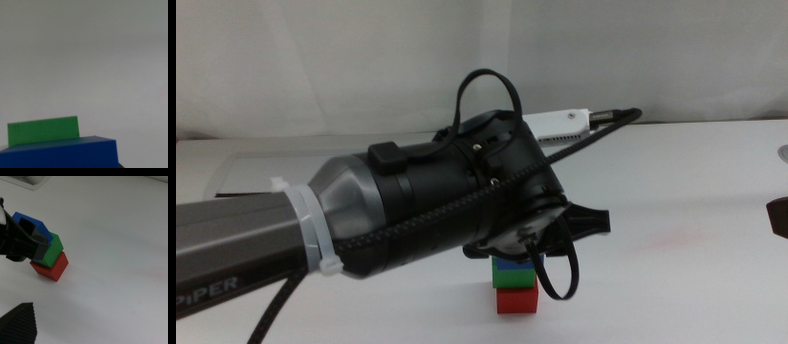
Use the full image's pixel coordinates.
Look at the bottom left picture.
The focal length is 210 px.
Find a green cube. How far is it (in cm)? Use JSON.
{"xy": [52, 250], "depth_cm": 40.0}
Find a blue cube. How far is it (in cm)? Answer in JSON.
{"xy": [41, 226], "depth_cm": 33.9}
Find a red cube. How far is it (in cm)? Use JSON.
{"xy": [51, 267], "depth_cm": 42.0}
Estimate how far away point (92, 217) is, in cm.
53.2
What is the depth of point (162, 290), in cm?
43.1
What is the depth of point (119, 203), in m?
0.547
